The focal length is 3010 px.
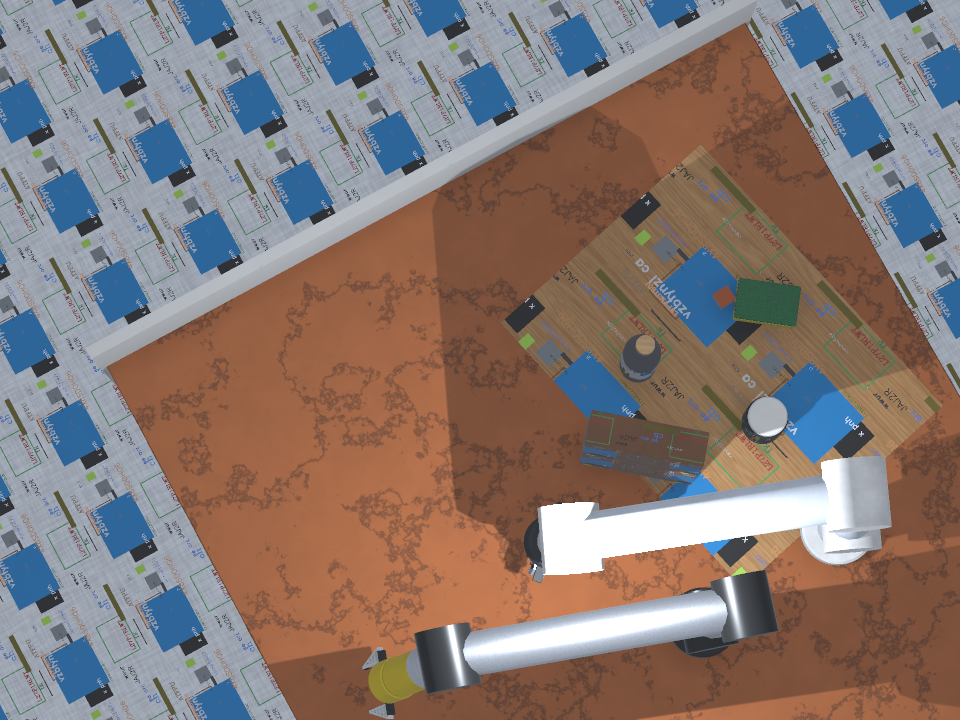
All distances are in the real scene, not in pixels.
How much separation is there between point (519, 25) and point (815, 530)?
55.62 inches

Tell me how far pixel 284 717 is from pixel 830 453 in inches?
51.08

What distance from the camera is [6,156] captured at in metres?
5.777

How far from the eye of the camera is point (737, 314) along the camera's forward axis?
489.9 centimetres

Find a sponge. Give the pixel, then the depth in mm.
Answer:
(766,303), 4901 mm

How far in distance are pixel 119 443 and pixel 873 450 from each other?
1.548m

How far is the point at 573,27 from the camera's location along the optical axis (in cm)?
581.1

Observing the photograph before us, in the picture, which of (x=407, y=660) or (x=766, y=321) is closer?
(x=407, y=660)

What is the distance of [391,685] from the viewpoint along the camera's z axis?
462.1 centimetres

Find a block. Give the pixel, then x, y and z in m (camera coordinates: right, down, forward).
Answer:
[724,297], at (0.398, -0.102, 4.905)

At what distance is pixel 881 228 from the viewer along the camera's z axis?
18.891 ft

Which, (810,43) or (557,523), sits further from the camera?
(810,43)

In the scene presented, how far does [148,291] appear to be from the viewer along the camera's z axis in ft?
18.837

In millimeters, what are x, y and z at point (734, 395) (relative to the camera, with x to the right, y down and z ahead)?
(415, 58, 4910)

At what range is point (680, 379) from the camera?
491.3 cm

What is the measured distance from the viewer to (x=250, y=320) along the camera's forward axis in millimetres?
4928

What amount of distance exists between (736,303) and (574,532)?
68.4 cm

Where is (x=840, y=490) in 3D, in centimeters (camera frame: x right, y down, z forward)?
(50.2, 18.2, 419.6)

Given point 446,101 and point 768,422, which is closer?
point 768,422
